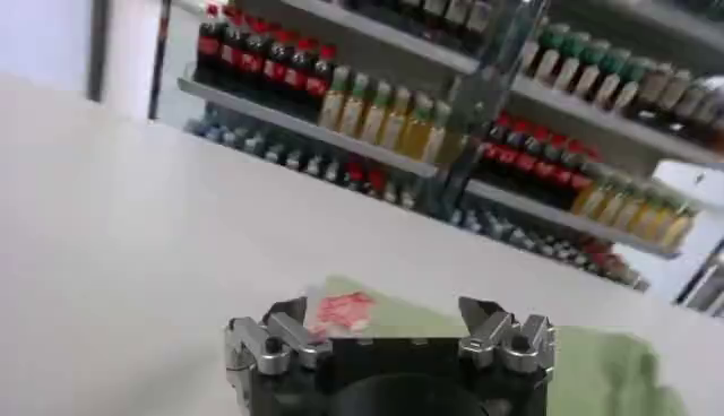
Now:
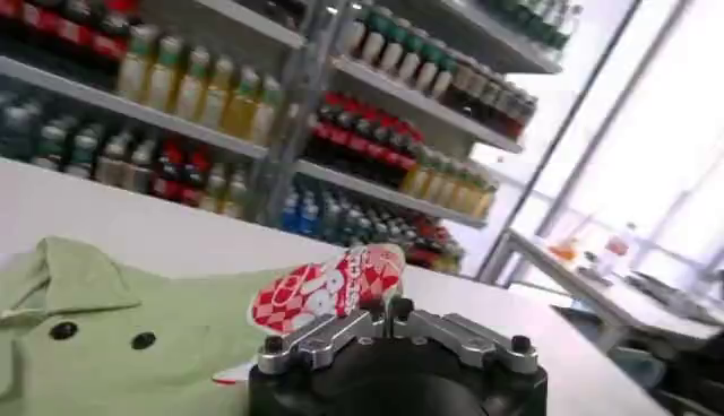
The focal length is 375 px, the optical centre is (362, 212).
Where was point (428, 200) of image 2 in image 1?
[603, 223]
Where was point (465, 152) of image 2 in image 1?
[648, 170]
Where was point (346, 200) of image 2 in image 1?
[508, 221]
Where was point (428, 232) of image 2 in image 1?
[601, 258]
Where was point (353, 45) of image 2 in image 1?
[526, 65]
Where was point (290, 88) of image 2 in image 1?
[460, 111]
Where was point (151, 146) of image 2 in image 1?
[337, 166]
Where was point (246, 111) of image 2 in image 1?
[420, 134]
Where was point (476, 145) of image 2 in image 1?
[663, 162]
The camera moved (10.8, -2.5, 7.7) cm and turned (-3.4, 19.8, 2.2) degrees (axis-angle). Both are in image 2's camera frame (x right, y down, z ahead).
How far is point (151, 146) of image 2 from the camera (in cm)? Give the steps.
Same point in image 1: (337, 166)
Lens distortion: small
Without the rotation = (337, 166) rotated by (3.4, -19.8, -2.2) degrees = (195, 142)
Parallax in x = 195 - 151 = 44 px
Pixels from centre = 195 - 362 = -167 px
Depth = (focal length × move right - pixels from centre × move ahead) / parallax = (375 × 10.8 - (-167) × 7.7) / 44 = (4050 - (-1285.9)) / 44 = 5335.9 / 44 = 121.3 cm
